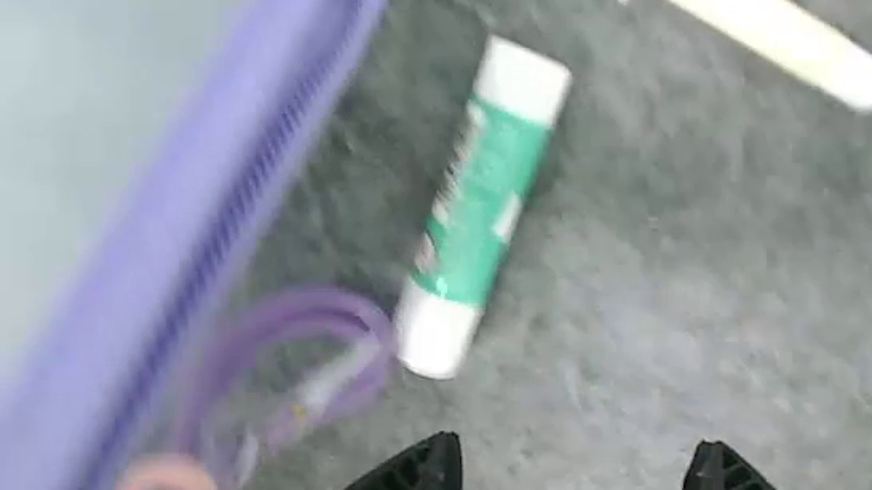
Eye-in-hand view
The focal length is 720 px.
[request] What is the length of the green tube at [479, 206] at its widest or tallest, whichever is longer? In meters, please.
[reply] 0.084 meters
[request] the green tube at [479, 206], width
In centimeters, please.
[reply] 2.0 centimeters
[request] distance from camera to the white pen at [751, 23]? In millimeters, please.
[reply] 163 millimeters
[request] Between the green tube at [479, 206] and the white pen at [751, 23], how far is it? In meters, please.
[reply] 0.074 meters
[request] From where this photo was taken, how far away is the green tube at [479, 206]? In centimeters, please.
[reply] 17.0 centimeters
